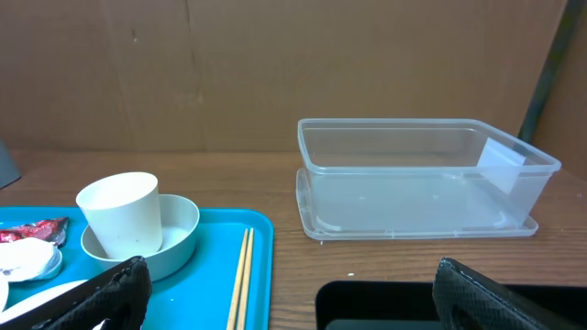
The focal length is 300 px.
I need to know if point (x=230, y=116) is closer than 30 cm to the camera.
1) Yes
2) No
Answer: 2)
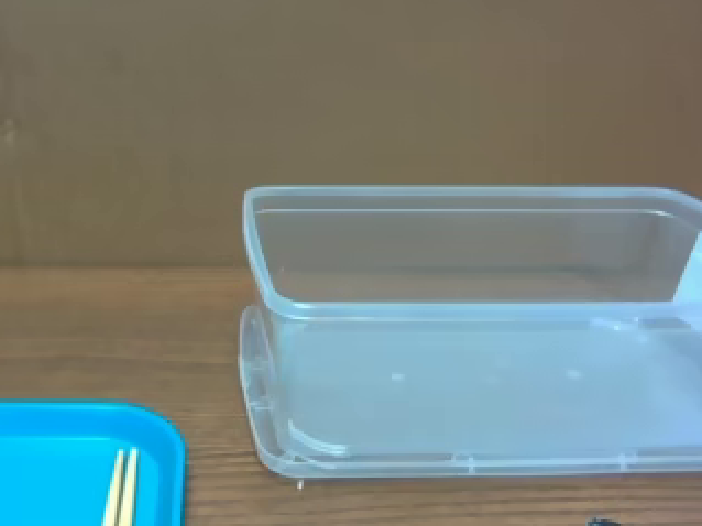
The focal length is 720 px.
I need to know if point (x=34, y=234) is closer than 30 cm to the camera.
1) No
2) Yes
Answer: 1)
